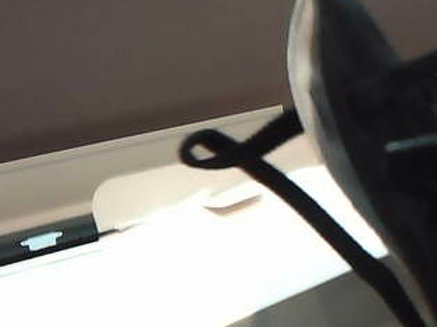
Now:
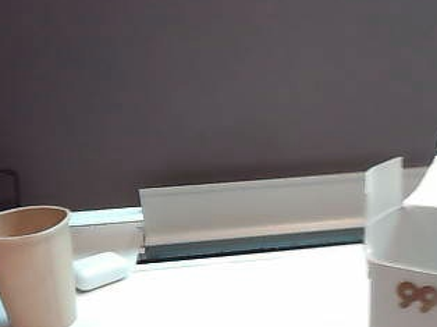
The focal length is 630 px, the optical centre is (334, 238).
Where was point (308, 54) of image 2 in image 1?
out of view
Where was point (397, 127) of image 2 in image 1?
[215, 65]
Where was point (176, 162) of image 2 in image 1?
out of view
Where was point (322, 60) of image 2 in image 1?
out of view
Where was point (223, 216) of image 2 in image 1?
[20, 200]
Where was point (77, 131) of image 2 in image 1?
out of view
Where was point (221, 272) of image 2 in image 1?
[31, 280]
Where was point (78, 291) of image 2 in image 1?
out of view
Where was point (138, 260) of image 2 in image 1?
out of view
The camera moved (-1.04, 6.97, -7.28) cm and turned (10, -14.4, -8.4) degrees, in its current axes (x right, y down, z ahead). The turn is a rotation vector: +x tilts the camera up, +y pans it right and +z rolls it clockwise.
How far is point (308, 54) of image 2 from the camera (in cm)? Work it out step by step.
In image 1: out of view, so can't triangulate
Depth ≈ 72.4 cm
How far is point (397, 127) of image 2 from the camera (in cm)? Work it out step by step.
In image 1: (215, 65)
Lens distortion: small
Corrected for the turn = (215, 65) rotated by (-10, 14.4, 8.4) degrees = (393, 177)
Shift in y = 177 - 127 = 50 px
Pixels from centre = 177 - 238 = -61 px
Depth = (focal length * move down - pixels from centre * move ahead) / shift = (630 * 6.97 - (-61) * (-7.28)) / 50 = (4391.1 - 444.08) / 50 = 3947.02 / 50 = 78.9 cm
